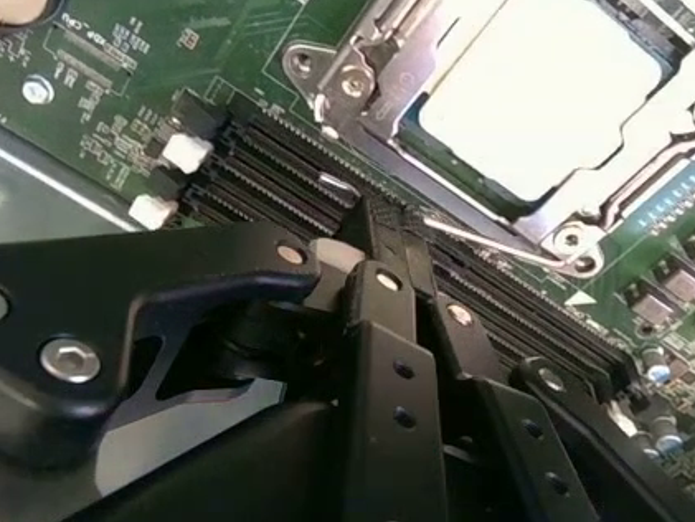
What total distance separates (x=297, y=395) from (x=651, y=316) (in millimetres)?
119

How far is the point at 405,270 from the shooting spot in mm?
130

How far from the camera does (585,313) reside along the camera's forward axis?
192mm

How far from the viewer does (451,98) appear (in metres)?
0.151

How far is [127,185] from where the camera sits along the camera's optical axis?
18.1 centimetres

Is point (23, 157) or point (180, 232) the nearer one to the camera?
point (180, 232)

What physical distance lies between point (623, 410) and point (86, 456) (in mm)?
168

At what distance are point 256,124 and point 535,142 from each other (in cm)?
6.8

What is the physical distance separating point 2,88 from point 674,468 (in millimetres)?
242

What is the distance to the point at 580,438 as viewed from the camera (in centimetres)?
10.5

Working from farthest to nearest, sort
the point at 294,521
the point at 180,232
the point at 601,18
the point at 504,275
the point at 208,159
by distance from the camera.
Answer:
the point at 504,275 → the point at 208,159 → the point at 601,18 → the point at 180,232 → the point at 294,521

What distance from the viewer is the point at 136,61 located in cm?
16.1

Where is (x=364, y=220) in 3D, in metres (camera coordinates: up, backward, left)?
(0.009, -0.144, -0.004)

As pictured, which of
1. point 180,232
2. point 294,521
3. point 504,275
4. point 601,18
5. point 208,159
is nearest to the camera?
point 294,521

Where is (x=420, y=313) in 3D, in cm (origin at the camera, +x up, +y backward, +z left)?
(-1.0, -12.4, -1.4)

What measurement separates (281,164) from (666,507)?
0.117 metres

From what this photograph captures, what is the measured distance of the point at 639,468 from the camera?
10.1cm

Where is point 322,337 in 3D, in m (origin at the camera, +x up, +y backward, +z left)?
(-0.013, -0.112, 0.004)

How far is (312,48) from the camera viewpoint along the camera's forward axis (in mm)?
155

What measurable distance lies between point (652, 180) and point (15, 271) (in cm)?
14.4

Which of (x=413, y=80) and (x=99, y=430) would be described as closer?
(x=99, y=430)

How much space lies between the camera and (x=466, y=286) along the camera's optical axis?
18.8 cm

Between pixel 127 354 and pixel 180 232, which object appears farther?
pixel 180 232
